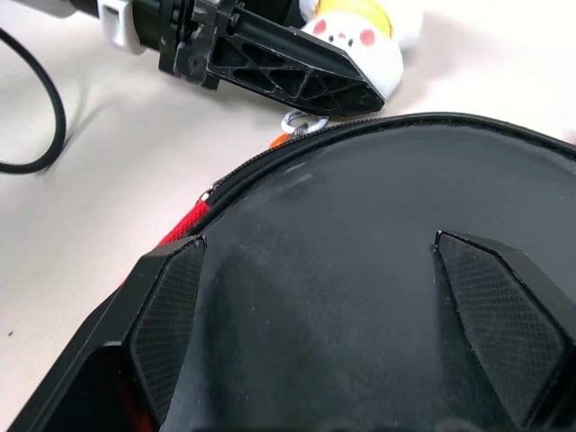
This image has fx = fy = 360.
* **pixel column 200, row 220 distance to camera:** 4.7 inches.
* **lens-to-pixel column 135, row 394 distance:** 2.5 inches.
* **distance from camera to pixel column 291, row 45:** 5.4 inches.
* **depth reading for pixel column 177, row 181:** 6.2 inches.
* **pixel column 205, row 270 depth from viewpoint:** 4.4 inches.
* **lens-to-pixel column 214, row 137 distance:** 6.6 inches.
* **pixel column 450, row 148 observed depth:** 5.1 inches.
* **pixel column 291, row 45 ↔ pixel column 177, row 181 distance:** 2.9 inches.
